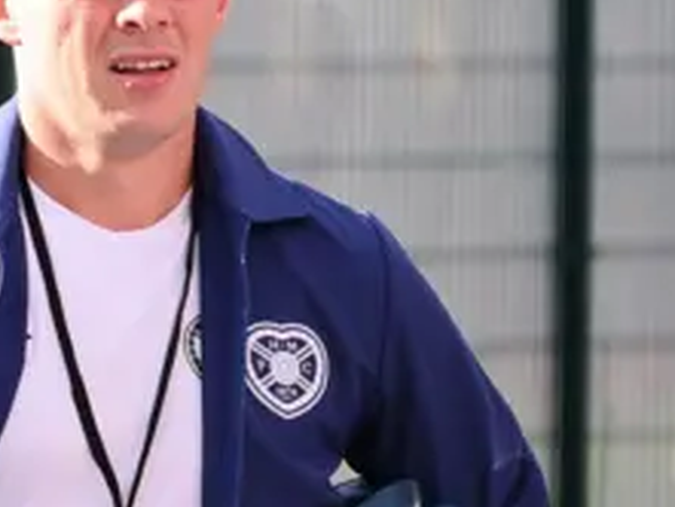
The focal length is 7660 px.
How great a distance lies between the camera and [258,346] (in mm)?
6668

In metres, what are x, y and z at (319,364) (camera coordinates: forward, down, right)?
(6.73, 0.10, -0.02)

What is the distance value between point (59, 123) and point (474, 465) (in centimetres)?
52

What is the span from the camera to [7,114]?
681 cm

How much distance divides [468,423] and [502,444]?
0.04 m

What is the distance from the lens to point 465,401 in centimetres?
688

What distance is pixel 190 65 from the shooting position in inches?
259

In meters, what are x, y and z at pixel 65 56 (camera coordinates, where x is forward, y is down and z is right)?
(6.57, -0.17, -0.23)

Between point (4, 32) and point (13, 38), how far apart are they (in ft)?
0.22

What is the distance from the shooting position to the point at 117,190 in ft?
22.0

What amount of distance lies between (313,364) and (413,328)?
172 mm

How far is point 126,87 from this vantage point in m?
6.54

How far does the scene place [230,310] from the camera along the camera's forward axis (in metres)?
6.64

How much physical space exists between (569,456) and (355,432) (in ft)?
36.0

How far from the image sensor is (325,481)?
6.75m

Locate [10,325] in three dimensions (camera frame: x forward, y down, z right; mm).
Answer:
(6514, 61, -278)

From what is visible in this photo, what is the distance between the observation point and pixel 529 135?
693 inches

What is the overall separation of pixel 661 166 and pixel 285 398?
37.0 ft
